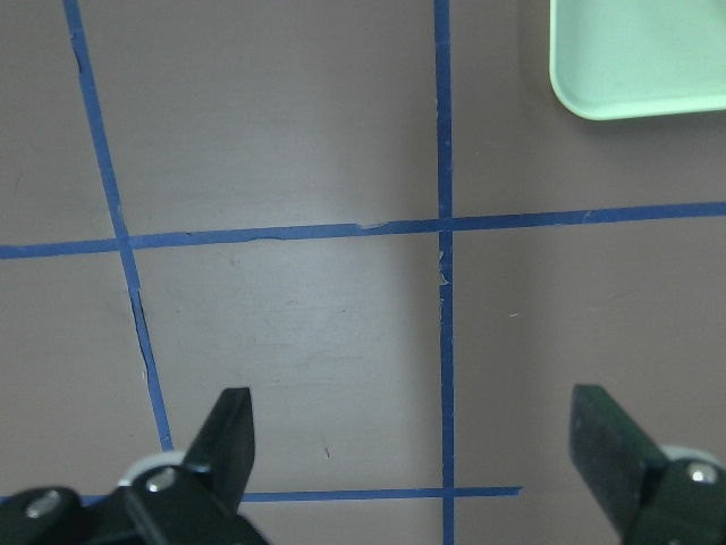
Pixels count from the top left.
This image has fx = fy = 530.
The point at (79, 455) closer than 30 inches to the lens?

Yes.

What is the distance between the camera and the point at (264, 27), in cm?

~34.6 centimeters.

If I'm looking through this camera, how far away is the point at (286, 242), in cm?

~39.1 centimeters.

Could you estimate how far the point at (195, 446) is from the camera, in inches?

~4.4 inches.

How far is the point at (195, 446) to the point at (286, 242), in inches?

~11.2 inches.

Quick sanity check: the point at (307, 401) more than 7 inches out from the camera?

Yes.

